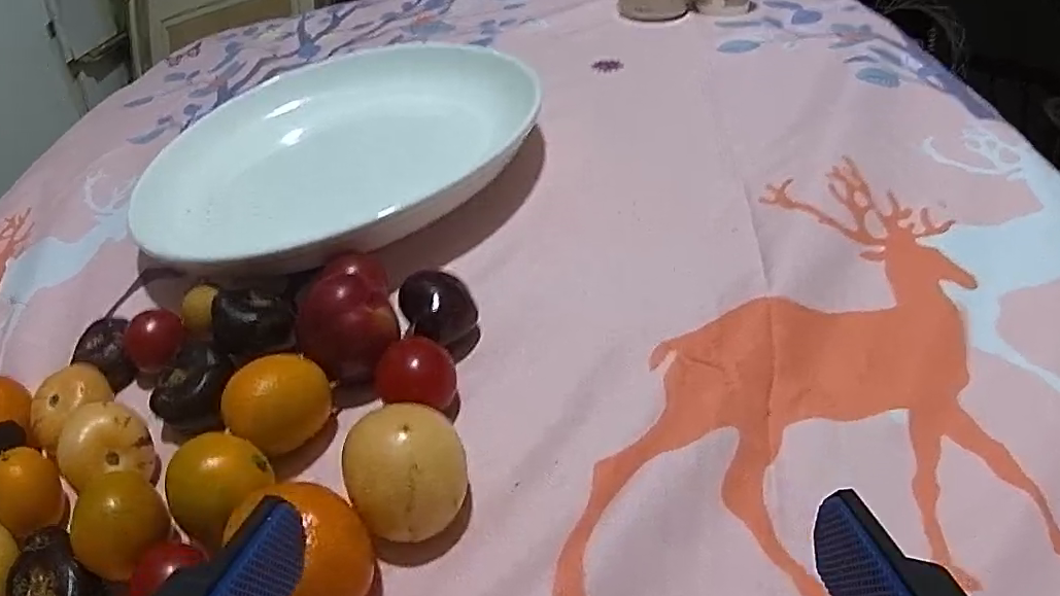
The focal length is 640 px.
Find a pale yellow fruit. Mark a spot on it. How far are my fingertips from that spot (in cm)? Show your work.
Where the fingertips would meet: pixel (569, 495), depth ≈ 12.9 cm
Pale yellow fruit: pixel (402, 453), depth ≈ 17.1 cm
Ahead = object depth - fingertip depth = 17.1 - 12.9 = 4.2 cm
Right of the fingertips ≈ -4.6 cm
Down from the fingertips ≈ 0.1 cm
Straight-line distance = √(ahead² + right² + down²) = √(4.2² + (-4.6)² + 0.1²) = 6.2 cm
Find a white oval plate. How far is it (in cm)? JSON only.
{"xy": [350, 150], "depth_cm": 37.4}
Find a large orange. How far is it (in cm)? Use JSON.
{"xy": [339, 564], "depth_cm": 15.3}
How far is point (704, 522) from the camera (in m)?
0.180
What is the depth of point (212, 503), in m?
0.166
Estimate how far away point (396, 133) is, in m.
0.383
